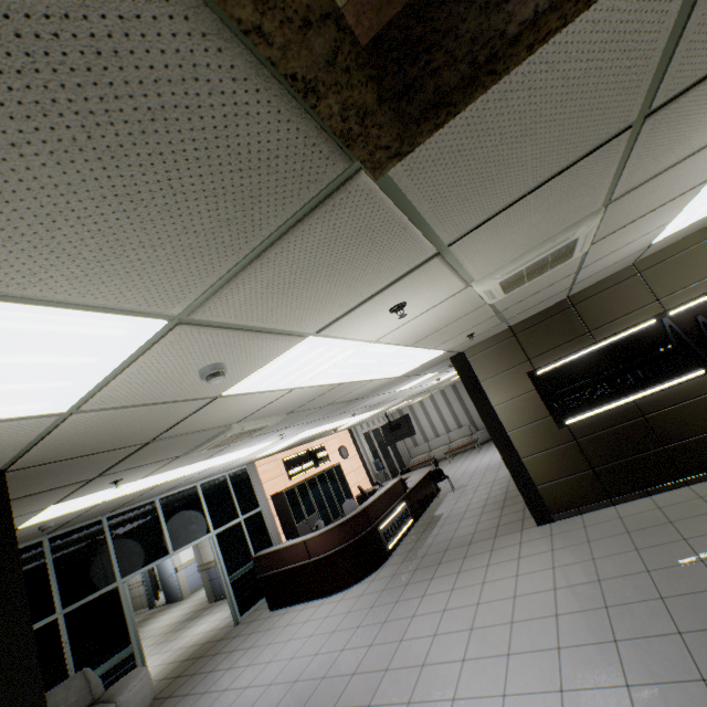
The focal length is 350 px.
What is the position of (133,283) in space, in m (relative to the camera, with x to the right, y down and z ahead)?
(-0.74, -0.23, 1.18)

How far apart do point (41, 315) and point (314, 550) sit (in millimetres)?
7566

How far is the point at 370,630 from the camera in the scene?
523 cm

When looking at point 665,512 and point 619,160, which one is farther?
point 665,512

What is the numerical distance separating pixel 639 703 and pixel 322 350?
3500mm

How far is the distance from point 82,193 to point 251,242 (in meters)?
0.50

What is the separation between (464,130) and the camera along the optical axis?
1177 millimetres

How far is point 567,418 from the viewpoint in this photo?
233 inches

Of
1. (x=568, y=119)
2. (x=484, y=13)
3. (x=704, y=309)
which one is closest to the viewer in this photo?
(x=484, y=13)

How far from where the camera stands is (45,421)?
74.4 inches

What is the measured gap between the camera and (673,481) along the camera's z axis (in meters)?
5.32

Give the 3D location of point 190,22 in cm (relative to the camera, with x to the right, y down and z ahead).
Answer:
(-29, -59, 63)

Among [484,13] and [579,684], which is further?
[579,684]

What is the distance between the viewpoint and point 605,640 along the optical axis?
325cm

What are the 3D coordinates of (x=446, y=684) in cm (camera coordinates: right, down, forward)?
(94, 335, 357)

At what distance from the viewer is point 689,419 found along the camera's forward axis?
207 inches

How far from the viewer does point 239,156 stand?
911mm

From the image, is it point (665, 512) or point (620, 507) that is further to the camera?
point (620, 507)

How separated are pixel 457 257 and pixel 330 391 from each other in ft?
9.74

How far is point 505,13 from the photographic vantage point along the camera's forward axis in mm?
832

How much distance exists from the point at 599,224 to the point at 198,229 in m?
3.10

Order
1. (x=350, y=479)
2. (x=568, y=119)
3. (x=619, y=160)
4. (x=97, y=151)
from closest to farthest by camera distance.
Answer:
1. (x=97, y=151)
2. (x=568, y=119)
3. (x=619, y=160)
4. (x=350, y=479)

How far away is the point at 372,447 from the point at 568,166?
16.4 meters
